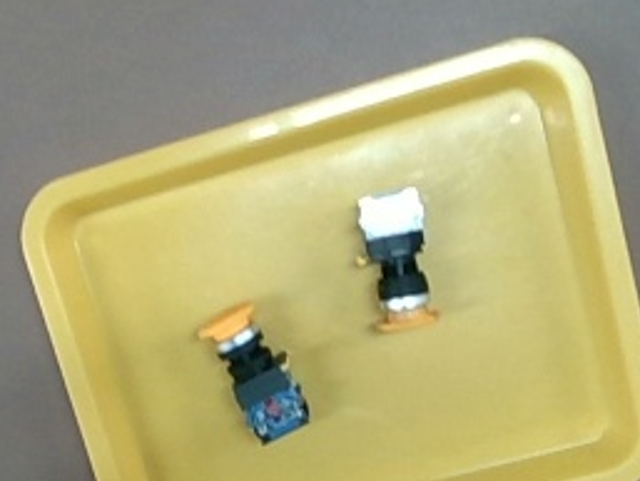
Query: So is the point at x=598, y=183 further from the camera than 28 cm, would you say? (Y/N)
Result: Y.
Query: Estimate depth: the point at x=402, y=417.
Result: 59.1 cm.
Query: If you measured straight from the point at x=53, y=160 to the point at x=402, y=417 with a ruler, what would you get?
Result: 26.4 cm.
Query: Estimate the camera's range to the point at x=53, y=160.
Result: 58.4 cm.
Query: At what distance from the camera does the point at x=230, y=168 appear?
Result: 57.8 cm.
